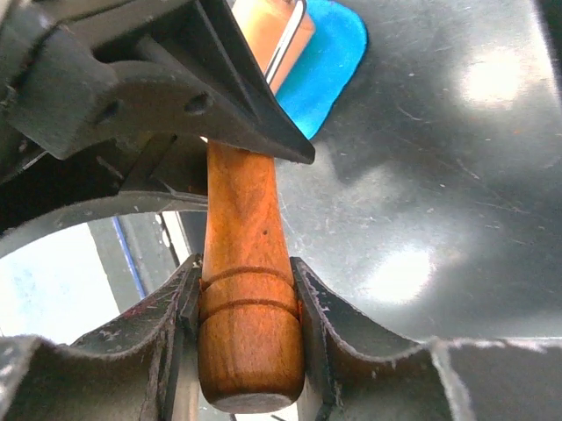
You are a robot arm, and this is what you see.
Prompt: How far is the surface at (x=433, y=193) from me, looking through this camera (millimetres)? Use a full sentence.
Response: Looking through the camera, the surface at (x=433, y=193) is about 192 millimetres away.

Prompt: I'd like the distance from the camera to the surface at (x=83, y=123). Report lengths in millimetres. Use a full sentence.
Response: By my estimate, the surface at (x=83, y=123) is 69 millimetres from the camera.

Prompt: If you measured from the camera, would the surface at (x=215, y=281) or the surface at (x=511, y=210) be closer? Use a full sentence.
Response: Comparing how far the surface at (x=215, y=281) and the surface at (x=511, y=210) are from the camera, the nearer is the surface at (x=215, y=281).

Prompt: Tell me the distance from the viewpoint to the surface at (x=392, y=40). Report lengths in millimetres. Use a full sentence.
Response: In camera coordinates, the surface at (x=392, y=40) has a depth of 187 millimetres.

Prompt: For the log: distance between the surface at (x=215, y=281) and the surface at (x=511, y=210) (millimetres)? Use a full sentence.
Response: A straight line from the surface at (x=215, y=281) to the surface at (x=511, y=210) would be 140 millimetres long.

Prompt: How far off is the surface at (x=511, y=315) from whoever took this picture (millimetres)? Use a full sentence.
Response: The depth of the surface at (x=511, y=315) is 184 millimetres.

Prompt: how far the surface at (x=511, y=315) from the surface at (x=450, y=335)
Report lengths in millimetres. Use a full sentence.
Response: Going straight from the surface at (x=511, y=315) to the surface at (x=450, y=335) covers 32 millimetres.

